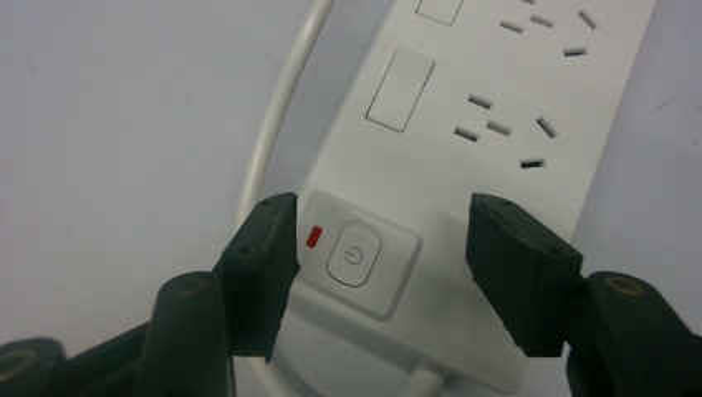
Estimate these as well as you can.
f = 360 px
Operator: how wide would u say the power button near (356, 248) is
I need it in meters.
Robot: 0.013 meters
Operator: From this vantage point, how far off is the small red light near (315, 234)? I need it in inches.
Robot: 4.4 inches
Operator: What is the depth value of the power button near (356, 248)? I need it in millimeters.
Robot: 111 millimeters
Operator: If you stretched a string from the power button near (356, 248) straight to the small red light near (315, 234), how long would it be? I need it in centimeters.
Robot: 1.4 centimeters
